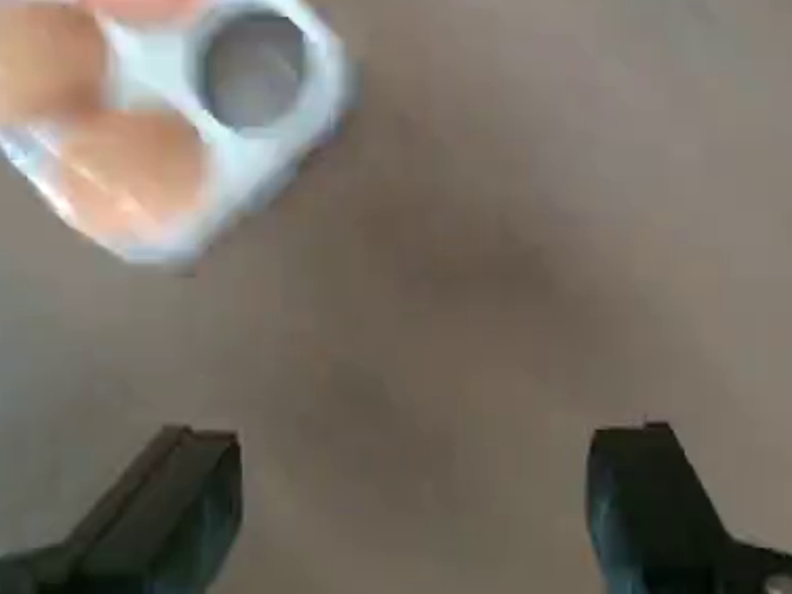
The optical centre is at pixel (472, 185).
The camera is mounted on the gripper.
Operator: If the camera's axes are x right, y down, z forward, what are the coordinates of the orange-brown oval egg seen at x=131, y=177 relative to the camera, in centimeters?
Robot: (-10.4, -0.2, 24.9)
